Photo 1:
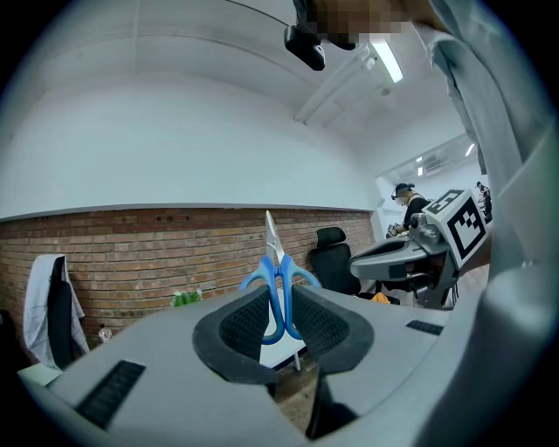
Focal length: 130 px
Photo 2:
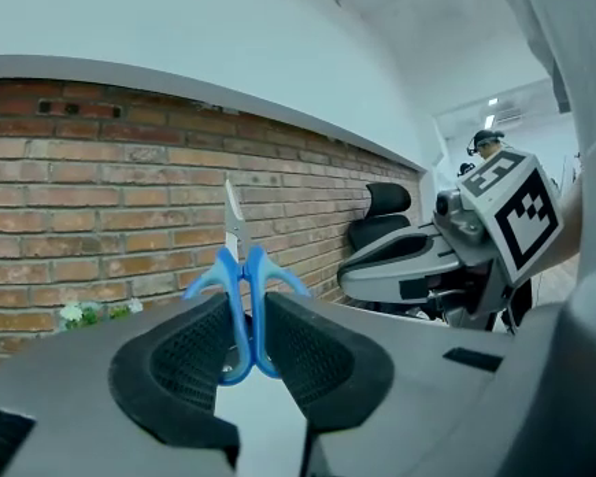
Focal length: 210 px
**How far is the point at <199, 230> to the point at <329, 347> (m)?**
0.56 meters

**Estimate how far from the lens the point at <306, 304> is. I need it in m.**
0.10 meters

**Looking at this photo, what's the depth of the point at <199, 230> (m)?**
0.55 meters

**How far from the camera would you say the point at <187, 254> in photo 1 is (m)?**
0.79 meters

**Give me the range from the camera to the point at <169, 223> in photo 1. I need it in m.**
0.77 meters

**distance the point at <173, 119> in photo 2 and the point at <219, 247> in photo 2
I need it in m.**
0.42 meters

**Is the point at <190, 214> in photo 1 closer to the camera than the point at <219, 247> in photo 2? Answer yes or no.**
No

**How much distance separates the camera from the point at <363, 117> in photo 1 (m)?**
2.00 meters

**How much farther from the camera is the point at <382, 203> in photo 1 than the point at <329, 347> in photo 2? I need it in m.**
2.50 meters

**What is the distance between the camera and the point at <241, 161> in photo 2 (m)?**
0.66 meters

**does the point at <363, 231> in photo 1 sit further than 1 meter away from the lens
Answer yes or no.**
Yes

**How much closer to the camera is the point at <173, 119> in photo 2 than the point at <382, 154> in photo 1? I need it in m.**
1.86 meters

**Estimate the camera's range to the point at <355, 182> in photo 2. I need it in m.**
1.31 meters

